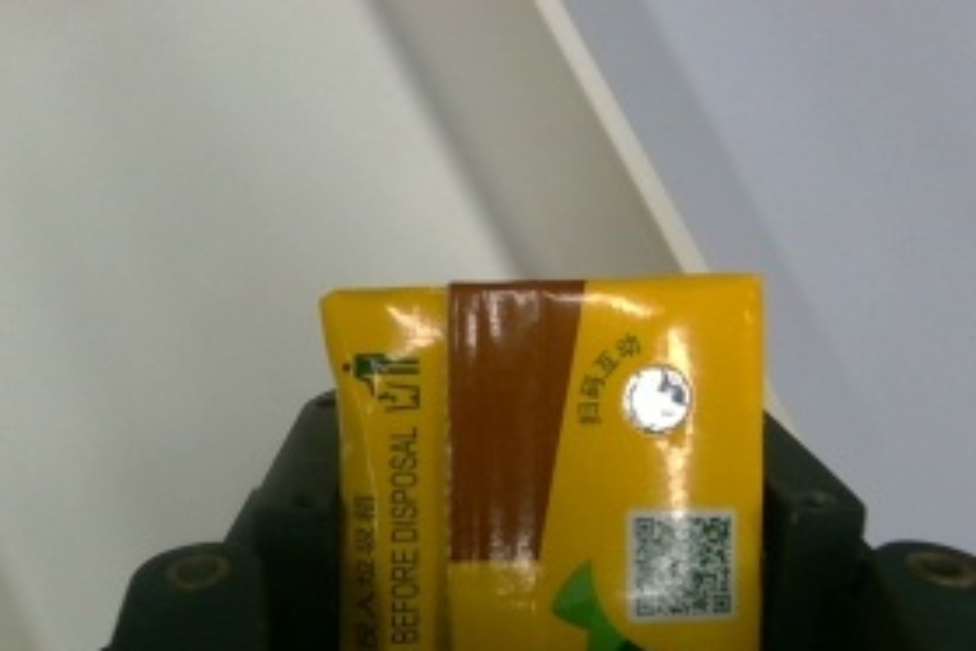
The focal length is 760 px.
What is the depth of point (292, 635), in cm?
7.7
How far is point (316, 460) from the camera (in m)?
0.085
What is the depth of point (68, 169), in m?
0.228
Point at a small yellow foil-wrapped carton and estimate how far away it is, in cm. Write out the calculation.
Location: (550, 400)
Endpoints: (348, 558), (757, 558)
Apparent size = 757 - 348 = 409 px
True size ≈ 4.1 cm
Distance from the camera = focal length · true size / apparent size = 760 · 4.1 / 409 = 7.6 cm
